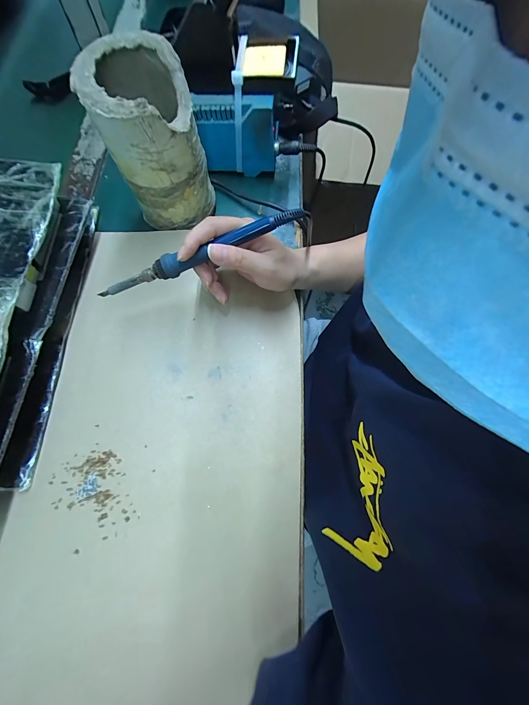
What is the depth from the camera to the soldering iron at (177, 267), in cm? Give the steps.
Edges: (104, 296), (289, 210)
Physical size across the view: about 19.5 cm
Size in pixels = sqrt((289 - 104)^2 + (296 - 210)^2) = 204 px
Focal length: about 280 px
Depth = focal length * physical size / size in pixels = 280 * 19.5 / 204 = 26.8 cm
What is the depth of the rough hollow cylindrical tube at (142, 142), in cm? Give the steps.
Edges: (104, 36), (206, 217)
Physical size across the view: about 23.5 cm
Size in pixels = sqrt((206 - 104)^2 + (217 - 36)^2) = 208 px
Depth = focal length * physical size / size in pixels = 280 * 23.5 / 208 = 31.6 cm
